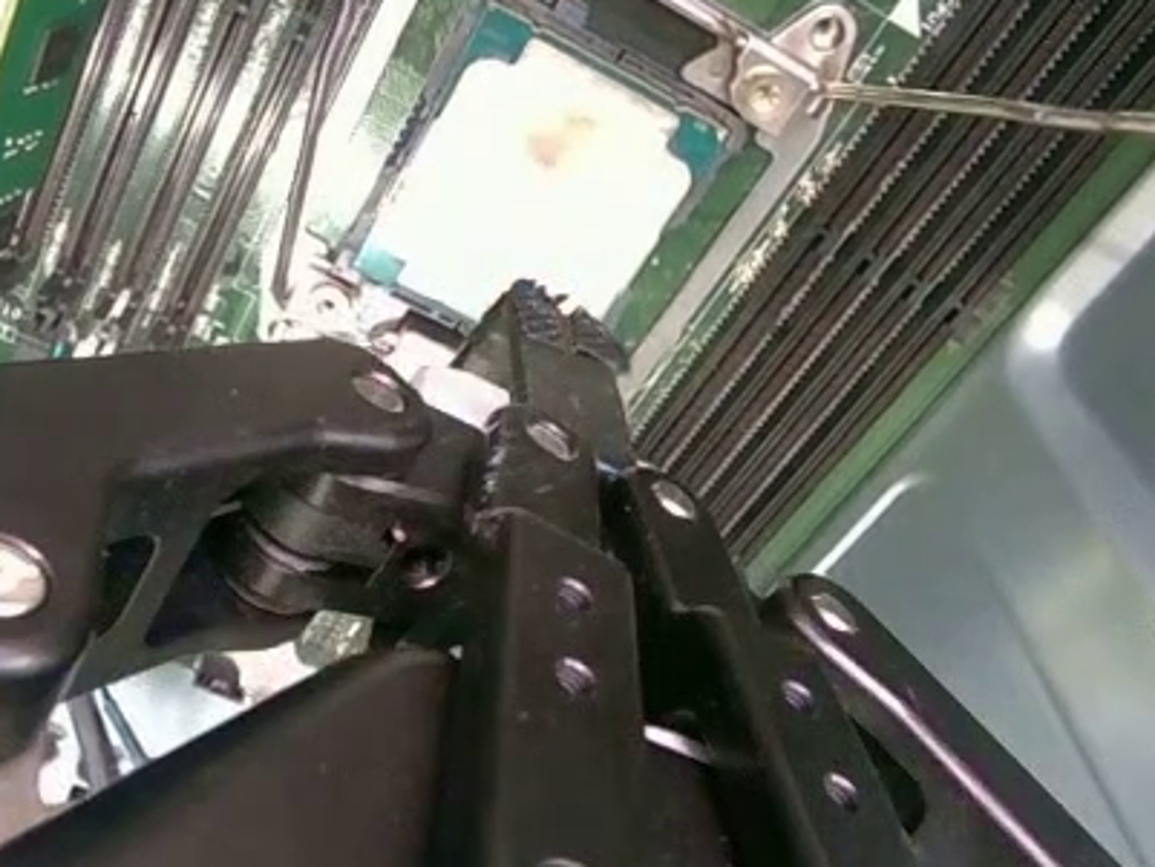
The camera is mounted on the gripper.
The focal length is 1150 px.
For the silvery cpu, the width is 4.5 centimetres.
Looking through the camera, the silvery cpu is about 19.1 centimetres away.
